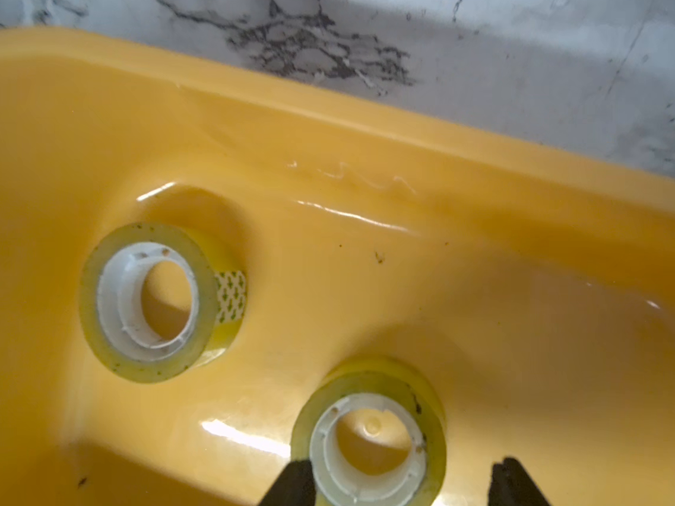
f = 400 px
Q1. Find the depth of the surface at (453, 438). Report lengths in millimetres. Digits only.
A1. 130

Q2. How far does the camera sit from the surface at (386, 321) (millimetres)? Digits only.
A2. 136

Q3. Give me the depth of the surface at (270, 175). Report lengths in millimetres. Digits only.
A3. 142

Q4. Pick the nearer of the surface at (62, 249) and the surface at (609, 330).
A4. surface at (609, 330)

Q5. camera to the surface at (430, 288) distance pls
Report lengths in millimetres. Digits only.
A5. 132

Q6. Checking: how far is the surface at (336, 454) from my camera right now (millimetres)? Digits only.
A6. 132

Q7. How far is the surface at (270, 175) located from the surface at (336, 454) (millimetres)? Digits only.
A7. 90

